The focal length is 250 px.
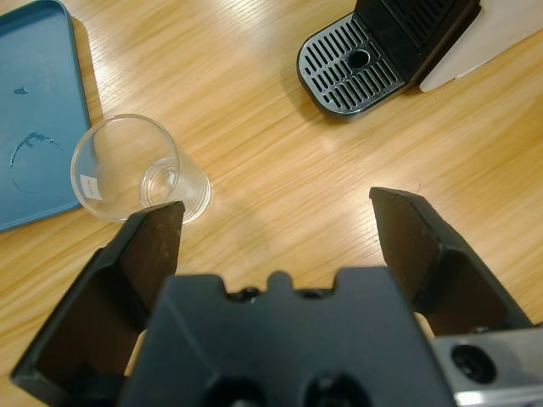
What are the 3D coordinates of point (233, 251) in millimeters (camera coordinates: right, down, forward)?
(-41, 30, 238)

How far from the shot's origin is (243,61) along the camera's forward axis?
254 millimetres

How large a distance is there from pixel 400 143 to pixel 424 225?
0.632 feet

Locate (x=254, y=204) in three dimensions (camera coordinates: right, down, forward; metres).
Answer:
(-0.021, -0.014, 0.242)

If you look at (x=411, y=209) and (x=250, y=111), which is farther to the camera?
(x=250, y=111)

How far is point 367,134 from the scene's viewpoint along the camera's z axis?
24.4 cm

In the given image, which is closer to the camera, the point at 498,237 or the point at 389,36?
the point at 389,36

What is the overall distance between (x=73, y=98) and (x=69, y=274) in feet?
0.58

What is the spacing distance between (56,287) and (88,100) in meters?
0.19

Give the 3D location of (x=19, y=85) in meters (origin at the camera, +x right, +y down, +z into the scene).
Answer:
(-0.275, -0.144, 0.257)

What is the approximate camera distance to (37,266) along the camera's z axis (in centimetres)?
24.2

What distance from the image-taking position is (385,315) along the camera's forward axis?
0.159 feet

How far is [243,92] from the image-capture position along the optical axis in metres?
0.25

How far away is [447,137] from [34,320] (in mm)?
436

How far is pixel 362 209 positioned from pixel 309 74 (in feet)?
0.43

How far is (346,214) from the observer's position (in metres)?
0.24

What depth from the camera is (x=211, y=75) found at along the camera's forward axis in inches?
9.99

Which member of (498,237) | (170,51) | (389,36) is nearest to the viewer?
(389,36)

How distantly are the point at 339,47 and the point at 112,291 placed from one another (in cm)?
25.5

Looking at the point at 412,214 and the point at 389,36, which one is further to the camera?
the point at 389,36

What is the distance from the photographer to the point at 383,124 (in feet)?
0.80

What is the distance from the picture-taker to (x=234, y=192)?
0.798 feet

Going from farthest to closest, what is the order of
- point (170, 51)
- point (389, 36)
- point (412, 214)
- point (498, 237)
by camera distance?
1. point (170, 51)
2. point (498, 237)
3. point (389, 36)
4. point (412, 214)
